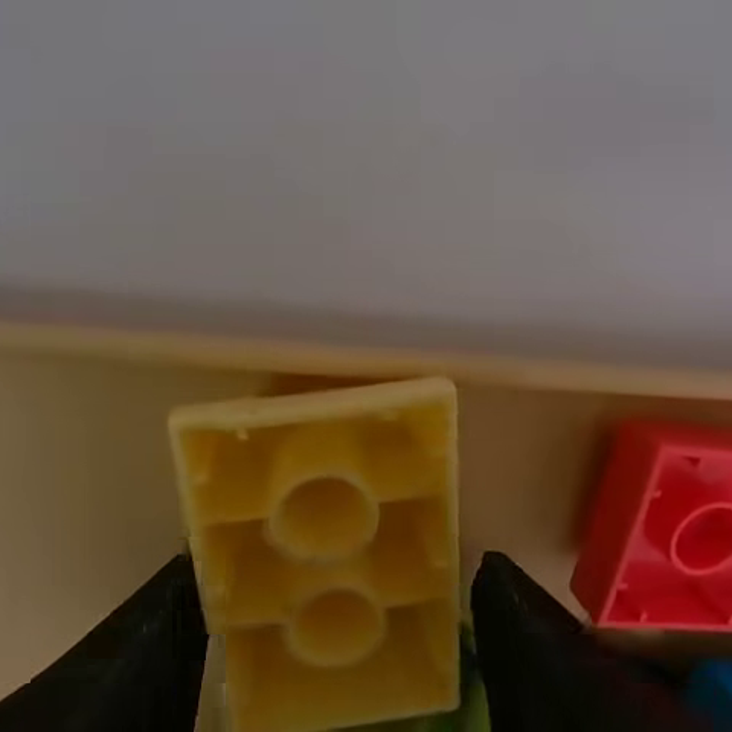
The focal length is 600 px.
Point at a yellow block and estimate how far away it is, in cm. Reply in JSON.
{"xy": [327, 458], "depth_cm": 7.5}
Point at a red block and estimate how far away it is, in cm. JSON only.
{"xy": [712, 536], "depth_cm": 9.2}
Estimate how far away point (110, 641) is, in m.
0.06
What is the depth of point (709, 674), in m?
0.11
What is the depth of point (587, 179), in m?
0.09
